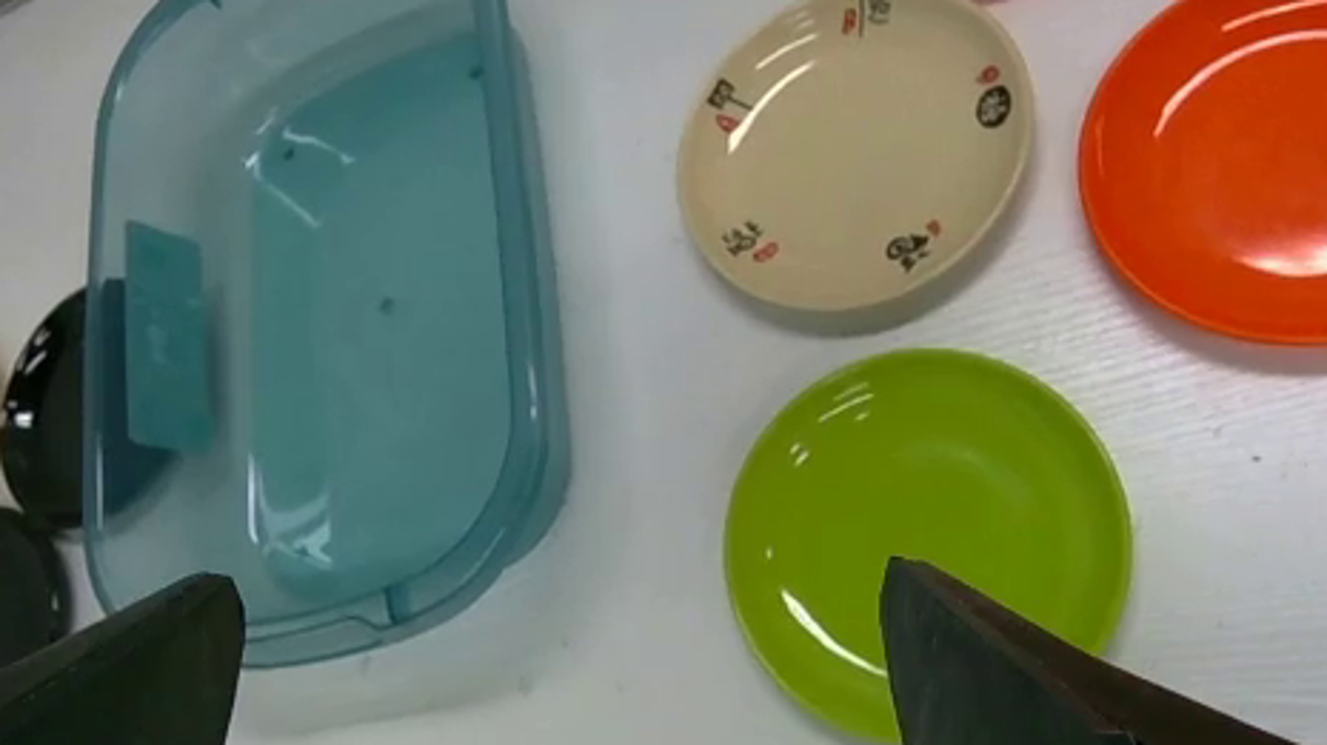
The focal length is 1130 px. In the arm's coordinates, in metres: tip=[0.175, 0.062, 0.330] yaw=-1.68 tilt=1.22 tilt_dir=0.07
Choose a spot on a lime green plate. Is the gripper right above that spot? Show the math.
Lime green plate: at (940, 455)
Going straight down, the gripper lands at: (969, 725)
Error right in the picture ≈ 0.001 m
Error up in the picture ≈ 0.101 m
Picture right, in the arm's axes = (cos(yaw), sin(yaw)) = (cos(-1.68), sin(-1.68)) = (-0.109, -0.994)
Picture up, in the arm's axes = (-sin(yaw), cos(yaw)) = (0.994, -0.109)
Move = error right * picture right + error up * picture up = 0.001 * (-0.109, -0.994) + 0.101 * (0.994, -0.109) = (0.100, -0.012) m
Target = tip + move = (0.175, 0.062) + (0.100, -0.012) = (0.275, 0.050) m
Distance to move = sqrt(0.100^2 + (-0.012)^2) = 0.101 m
Lined up (within 0.02 m)? 0.101 >= 0.02, so no
